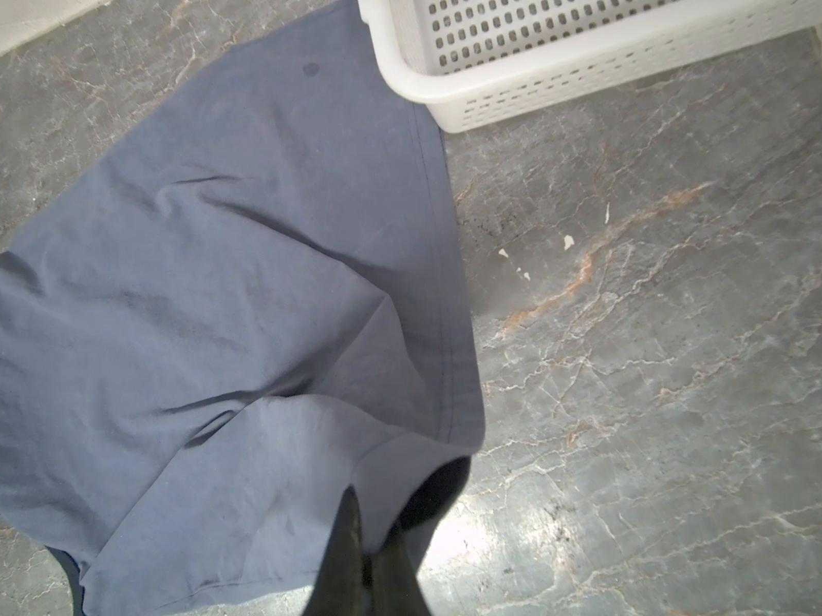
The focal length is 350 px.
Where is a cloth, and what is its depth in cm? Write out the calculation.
Location: (207, 355)
Endpoints: (19, 529), (447, 181)
Span in the image = √((447 - 19)² + (529 - 181)²) = 552 px
Real span ≈ 47.2 cm
Depth = focal length · real span / span in the image = 350 · 47.2 / 552 = 29.9 cm
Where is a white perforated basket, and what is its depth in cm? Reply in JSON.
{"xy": [550, 60], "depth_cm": 17.6}
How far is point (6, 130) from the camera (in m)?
0.408
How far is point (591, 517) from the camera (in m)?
0.245
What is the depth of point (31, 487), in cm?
31.3
